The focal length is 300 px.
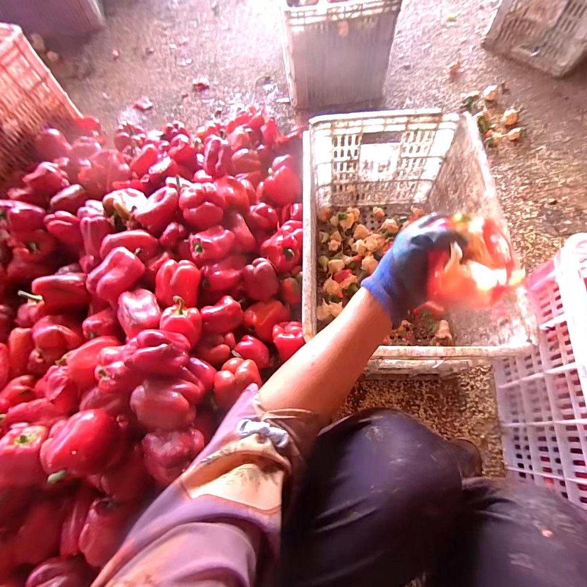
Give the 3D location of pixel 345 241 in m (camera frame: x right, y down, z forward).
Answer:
(0.143, -0.141, 0.822)

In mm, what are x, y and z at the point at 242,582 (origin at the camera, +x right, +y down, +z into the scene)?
(-32, 181, 187)

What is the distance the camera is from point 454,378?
2.246ft

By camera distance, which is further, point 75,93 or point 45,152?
point 75,93

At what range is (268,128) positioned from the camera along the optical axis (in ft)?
3.205

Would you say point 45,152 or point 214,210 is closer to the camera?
point 214,210

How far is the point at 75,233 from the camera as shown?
2.623 feet

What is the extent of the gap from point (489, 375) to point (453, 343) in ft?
0.365

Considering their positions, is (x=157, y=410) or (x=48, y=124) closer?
(x=157, y=410)

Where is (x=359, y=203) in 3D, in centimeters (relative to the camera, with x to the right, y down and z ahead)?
(19.1, -25.9, 87.5)

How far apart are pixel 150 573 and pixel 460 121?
823 millimetres

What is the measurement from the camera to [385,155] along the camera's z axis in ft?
2.407

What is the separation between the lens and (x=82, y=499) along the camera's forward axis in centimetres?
58.0

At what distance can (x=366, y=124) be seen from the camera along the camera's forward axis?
664mm

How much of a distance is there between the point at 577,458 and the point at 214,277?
71.3 cm

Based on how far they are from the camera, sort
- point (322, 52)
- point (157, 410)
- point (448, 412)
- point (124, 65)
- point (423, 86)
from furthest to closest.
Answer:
point (124, 65), point (423, 86), point (322, 52), point (448, 412), point (157, 410)

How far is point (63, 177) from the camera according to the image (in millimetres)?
835

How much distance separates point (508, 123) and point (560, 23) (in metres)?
0.354

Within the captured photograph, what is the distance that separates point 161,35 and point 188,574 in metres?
1.789

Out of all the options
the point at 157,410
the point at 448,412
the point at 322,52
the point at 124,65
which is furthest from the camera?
the point at 124,65

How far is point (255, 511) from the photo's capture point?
0.216m

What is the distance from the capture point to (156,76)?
121.5 centimetres

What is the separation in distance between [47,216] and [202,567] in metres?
0.885
